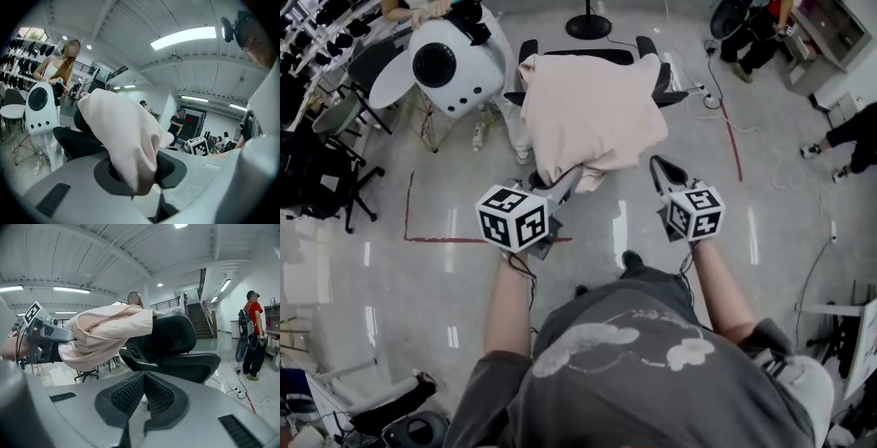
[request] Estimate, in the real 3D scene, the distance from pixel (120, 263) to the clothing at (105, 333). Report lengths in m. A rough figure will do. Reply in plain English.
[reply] ~2.44 m
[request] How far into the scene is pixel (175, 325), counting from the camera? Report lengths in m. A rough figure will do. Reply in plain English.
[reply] Depth: 0.21 m.
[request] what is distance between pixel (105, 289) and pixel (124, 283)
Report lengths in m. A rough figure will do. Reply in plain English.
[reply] ~0.85 m
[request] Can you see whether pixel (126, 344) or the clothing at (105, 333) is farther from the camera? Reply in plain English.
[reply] Probably pixel (126, 344).
